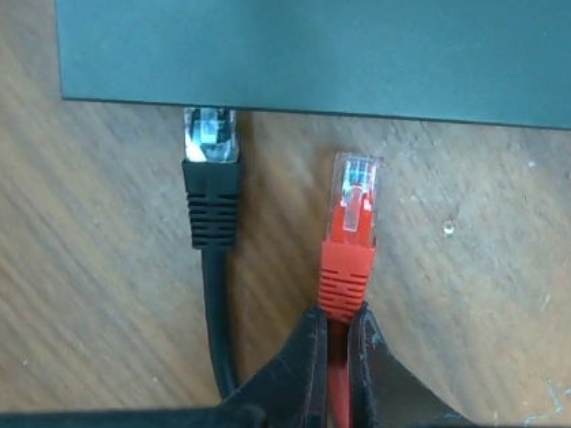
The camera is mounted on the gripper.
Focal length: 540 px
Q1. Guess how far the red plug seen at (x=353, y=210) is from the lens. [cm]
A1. 13.0 cm.

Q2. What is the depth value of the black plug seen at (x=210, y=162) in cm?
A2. 12.7 cm.

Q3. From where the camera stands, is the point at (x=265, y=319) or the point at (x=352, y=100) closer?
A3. The point at (x=352, y=100).

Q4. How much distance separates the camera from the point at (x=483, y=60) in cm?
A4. 11.3 cm.

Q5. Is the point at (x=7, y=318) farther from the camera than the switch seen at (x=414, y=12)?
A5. Yes.

